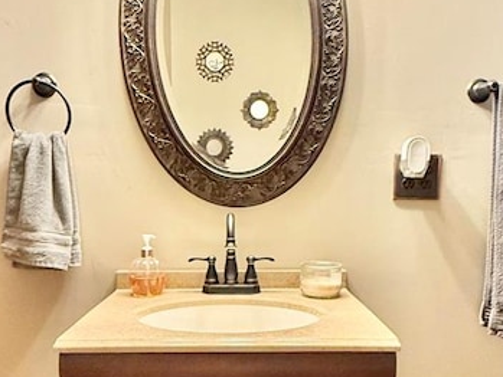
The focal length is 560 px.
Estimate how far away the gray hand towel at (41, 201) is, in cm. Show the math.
Endpoints: (42, 132), (40, 269)
Actual span ~ 35.0 cm
Apparent span = sqrt((42 - 40)**2 + (269 - 132)**2) = 137 px
Distance from the camera = focal length * actual span / apparent span = 560 * 35.0 / 137 = 143.1 cm
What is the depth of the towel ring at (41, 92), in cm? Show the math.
Endpoints: (3, 107), (71, 107)
Actual span ~ 18.2 cm
Apparent span = 71 - 3 = 68 px
Distance from the camera = focal length * actual span / apparent span = 560 * 18.2 / 68 = 149.9 cm
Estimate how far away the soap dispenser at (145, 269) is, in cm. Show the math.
Endpoints: (144, 234), (152, 296)
Actual span ~ 16.6 cm
Apparent span = sqrt((152 - 144)**2 + (296 - 234)**2) = 63 px
Distance from the camera = focal length * actual span / apparent span = 560 * 16.6 / 63 = 147.6 cm
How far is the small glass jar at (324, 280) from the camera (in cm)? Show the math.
Endpoints: (299, 280), (344, 280)
Actual span ~ 11.6 cm
Apparent span = 344 - 299 = 45 px
Distance from the camera = focal length * actual span / apparent span = 560 * 11.6 / 45 = 144.4 cm
